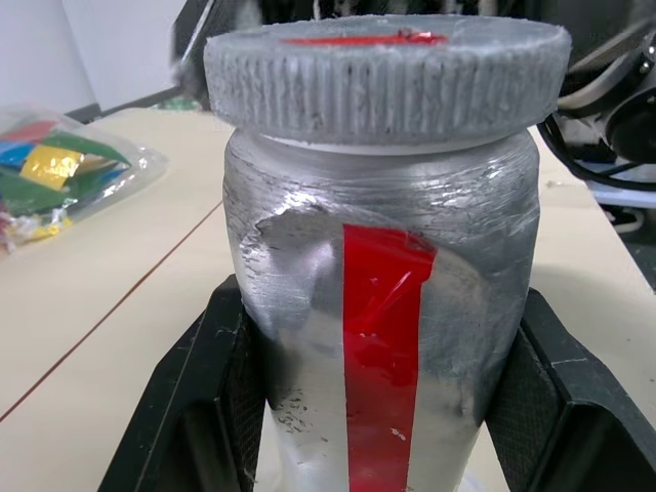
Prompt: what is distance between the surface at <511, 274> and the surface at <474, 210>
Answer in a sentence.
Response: It comes to 1.3 cm.

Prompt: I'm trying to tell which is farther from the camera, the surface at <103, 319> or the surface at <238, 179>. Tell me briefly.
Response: The surface at <103, 319>, I'd say.

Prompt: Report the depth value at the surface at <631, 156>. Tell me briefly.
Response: Roughly 24.3 cm from the viewpoint.

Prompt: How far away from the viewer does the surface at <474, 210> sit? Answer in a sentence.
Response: It's 5.5 cm away.

